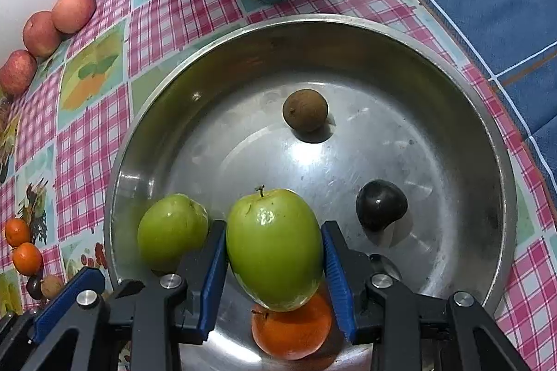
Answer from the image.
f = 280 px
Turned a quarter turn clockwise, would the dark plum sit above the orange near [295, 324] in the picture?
No
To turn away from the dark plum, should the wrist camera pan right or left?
Left
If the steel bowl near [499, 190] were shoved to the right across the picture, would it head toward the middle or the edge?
The edge
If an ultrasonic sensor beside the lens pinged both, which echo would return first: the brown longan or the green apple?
The green apple
